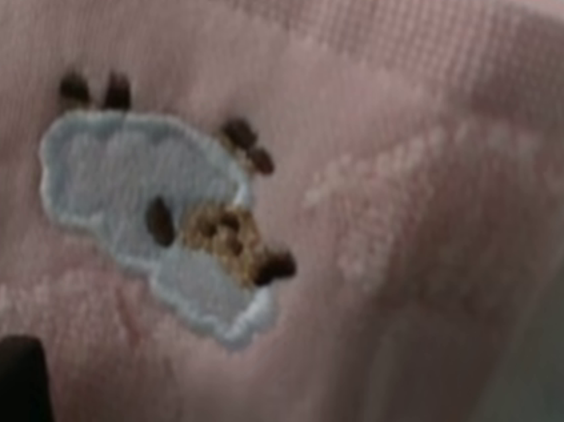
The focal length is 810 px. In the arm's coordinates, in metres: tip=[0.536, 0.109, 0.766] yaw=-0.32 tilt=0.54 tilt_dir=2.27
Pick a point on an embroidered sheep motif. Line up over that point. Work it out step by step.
Embroidered sheep motif: at (170, 221)
Spot straight below the gripper: (314, 348)
Gap right in the picture ≈ -0.022 m
Gap up in the picture ≈ 0.018 m
Picture right, in the arm's axes = (cos(yaw), sin(yaw)) = (cos(-0.32), sin(-0.32)) = (0.949, -0.315)
Picture up, in the arm's axes = (-sin(yaw), cos(yaw)) = (0.315, 0.949)
Move = gap right × picture right + gap up × picture up = -0.022 × (0.949, -0.315) + 0.018 × (0.315, 0.949) = (-0.015, 0.024) m
New position = tip + move = (0.536, 0.109) + (-0.015, 0.024) = (0.521, 0.133) m
Length of the move = √((-0.015)² + 0.024²) = 0.028 m
Already lined up (within 0.02 m)? 0.028 ≥ 0.02, so no
